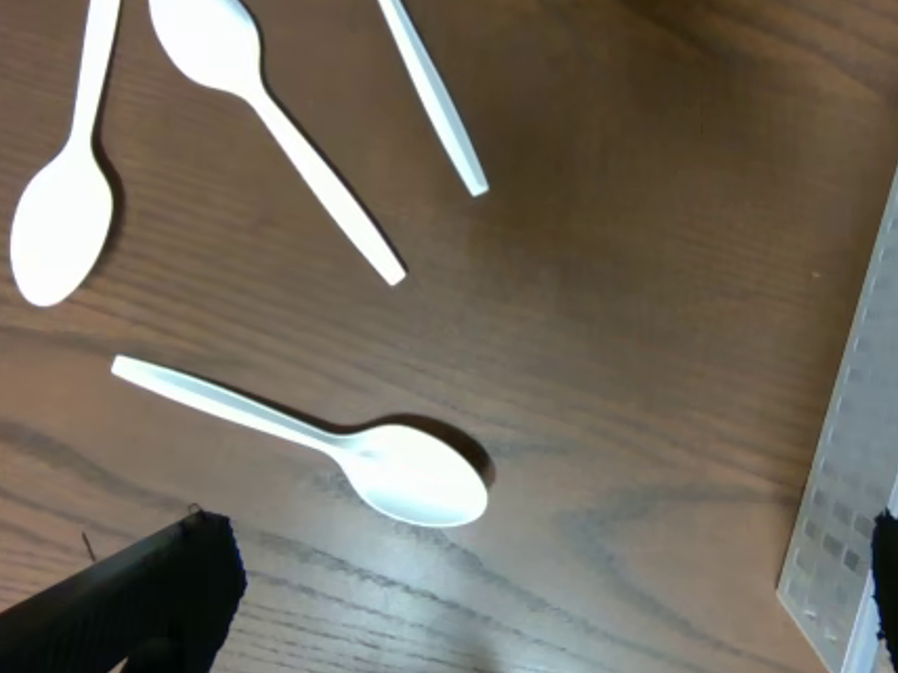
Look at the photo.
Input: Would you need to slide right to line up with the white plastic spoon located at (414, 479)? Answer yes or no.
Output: No.
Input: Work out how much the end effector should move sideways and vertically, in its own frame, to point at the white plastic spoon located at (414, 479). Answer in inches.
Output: Left 2.2 in, then down 4.7 in.
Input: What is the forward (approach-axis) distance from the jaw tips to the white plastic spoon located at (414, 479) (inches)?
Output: ~6.2 in.
